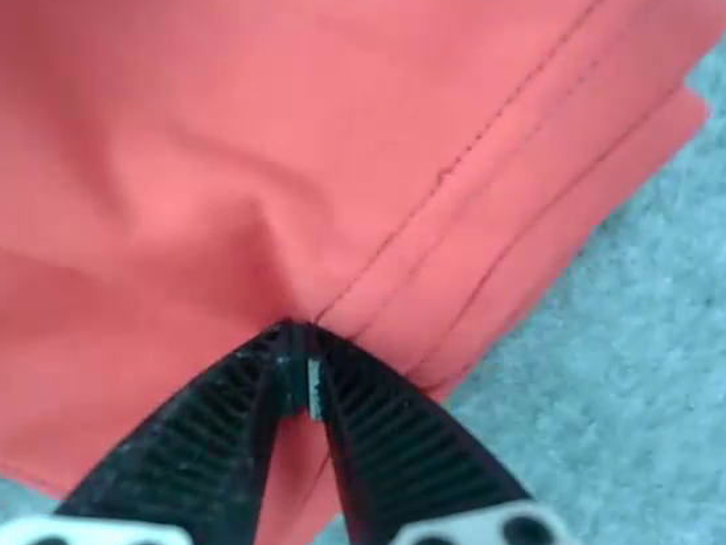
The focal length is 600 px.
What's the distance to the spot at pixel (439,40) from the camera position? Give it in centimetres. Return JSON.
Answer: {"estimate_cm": 12.0}
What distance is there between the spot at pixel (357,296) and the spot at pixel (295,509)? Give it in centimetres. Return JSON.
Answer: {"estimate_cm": 5.5}
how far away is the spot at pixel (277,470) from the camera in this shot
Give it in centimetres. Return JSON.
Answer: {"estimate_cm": 13.7}
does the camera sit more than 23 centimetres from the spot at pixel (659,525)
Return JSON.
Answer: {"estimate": false}
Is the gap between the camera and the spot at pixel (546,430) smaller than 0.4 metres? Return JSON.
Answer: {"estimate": true}
